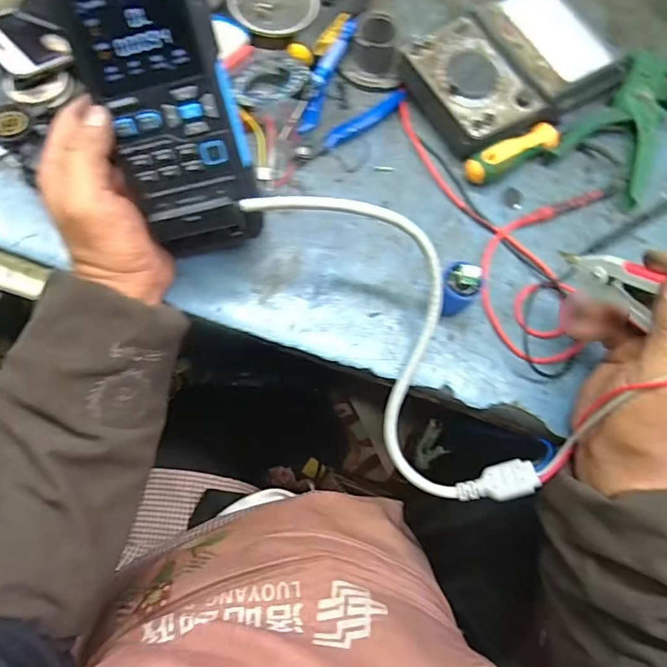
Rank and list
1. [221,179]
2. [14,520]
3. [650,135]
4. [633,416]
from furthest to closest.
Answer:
[650,135] > [221,179] > [633,416] > [14,520]

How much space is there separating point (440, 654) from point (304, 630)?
0.259ft

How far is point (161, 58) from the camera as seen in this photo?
0.29 meters

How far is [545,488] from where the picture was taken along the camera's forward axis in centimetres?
35.1

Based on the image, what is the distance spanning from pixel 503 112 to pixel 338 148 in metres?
0.14

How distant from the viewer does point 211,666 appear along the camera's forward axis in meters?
0.25

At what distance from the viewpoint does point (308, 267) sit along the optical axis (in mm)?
396

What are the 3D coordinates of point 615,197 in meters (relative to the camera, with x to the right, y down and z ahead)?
(0.245, -0.119, 0.446)

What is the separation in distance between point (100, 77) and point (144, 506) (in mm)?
442

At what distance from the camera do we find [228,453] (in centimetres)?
102.4

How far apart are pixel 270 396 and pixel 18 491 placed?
2.590 feet

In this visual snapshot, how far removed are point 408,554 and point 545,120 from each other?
38.9cm

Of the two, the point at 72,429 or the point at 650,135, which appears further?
the point at 650,135

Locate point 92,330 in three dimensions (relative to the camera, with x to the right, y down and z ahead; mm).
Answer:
(-151, -2, 301)

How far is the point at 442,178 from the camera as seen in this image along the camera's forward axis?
43.2 centimetres

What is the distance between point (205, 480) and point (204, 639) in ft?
1.05

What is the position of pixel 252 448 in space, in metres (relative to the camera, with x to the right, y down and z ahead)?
(-0.174, 0.244, 1.045)

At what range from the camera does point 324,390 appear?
3.573 ft

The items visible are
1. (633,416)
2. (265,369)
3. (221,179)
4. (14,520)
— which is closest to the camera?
(14,520)

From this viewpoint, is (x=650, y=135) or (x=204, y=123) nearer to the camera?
(x=204, y=123)

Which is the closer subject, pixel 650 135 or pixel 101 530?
pixel 101 530

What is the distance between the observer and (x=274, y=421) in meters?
1.07

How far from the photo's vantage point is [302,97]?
428 millimetres
